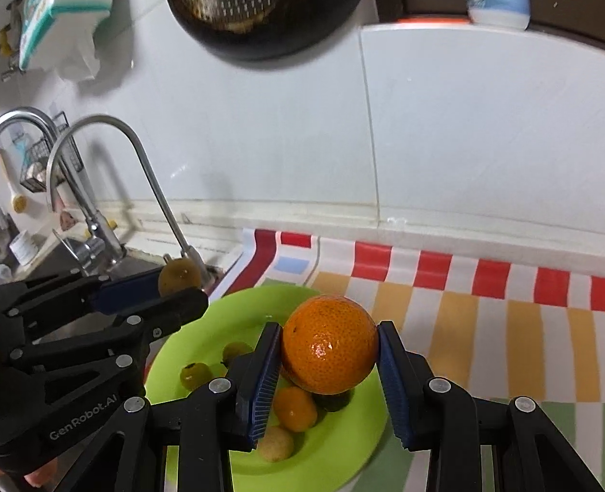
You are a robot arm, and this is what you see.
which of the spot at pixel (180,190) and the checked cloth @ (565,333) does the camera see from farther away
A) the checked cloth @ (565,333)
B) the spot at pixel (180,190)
B

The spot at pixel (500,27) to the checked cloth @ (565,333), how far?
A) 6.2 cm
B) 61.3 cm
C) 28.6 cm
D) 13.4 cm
C

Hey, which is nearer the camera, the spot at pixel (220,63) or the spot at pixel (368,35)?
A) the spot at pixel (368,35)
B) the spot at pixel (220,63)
A

